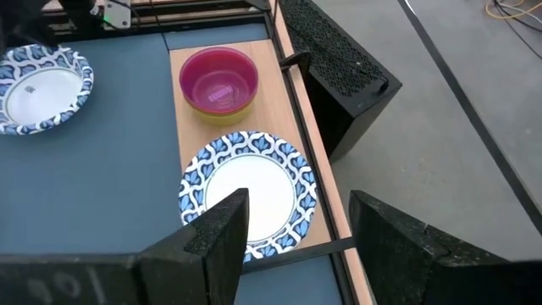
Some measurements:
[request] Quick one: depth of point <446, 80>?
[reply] 1667 mm
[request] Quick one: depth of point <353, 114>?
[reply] 850 mm
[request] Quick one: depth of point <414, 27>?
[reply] 1840 mm
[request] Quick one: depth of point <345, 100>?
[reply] 865 mm
